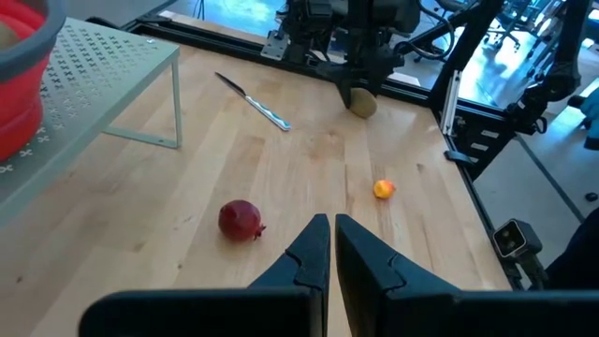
The surface at (255, 201) and the surface at (279, 119) sit about 20.2 cm from each other.
The surface at (181, 183) and the surface at (129, 248) sit about 10.8 cm from each other.
The surface at (421, 210) and the surface at (507, 149) sit about 264.2 cm from each other.
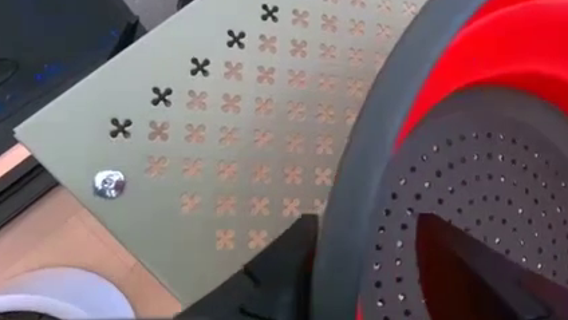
The surface at (559, 63) and the surface at (239, 55) sit about 11.2 cm from each other.
The surface at (437, 2) and the surface at (192, 184) sit about 9.6 cm from each other.
The surface at (283, 248) and the surface at (494, 139) sit about 11.6 cm from each other.
